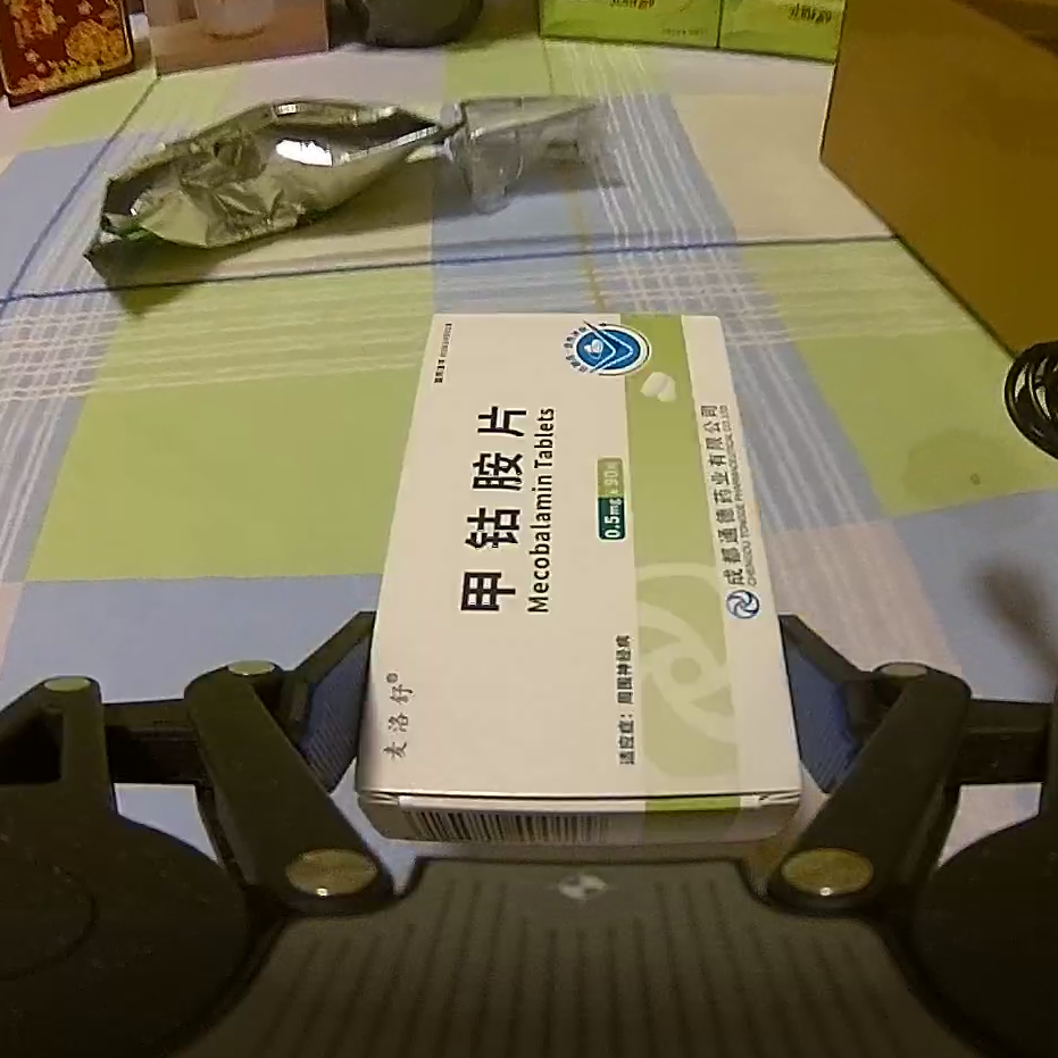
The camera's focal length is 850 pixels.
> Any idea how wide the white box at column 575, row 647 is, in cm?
Around 6.7 cm
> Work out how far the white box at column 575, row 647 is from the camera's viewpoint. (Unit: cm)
Around 13.4 cm
